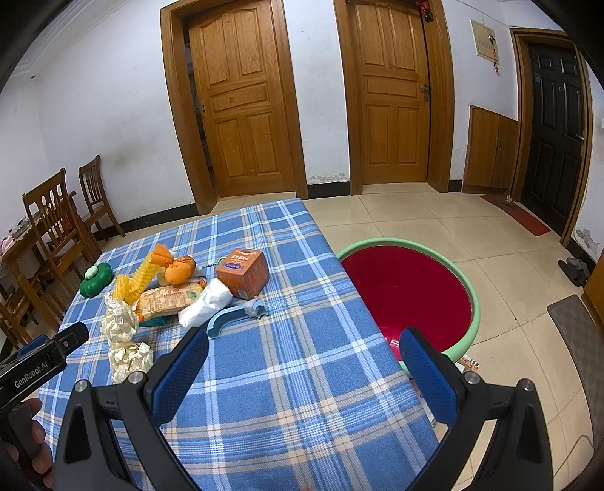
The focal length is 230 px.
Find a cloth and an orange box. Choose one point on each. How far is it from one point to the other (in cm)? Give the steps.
Cloth: at (301, 396), depth ~ 17.9 cm
Orange box: at (244, 270), depth ~ 25.9 cm
Offset in the image plane ~ 12.6 cm
Depth offset = 25.9 - 17.9 = 8.0 cm
Distance = sqrt(offset in the image plane**2 + depth offset**2) = sqrt(12.6**2 + 8.0**2) = 14.9 cm
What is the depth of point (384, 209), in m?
1.62
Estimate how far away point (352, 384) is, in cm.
18.2
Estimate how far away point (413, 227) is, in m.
1.40
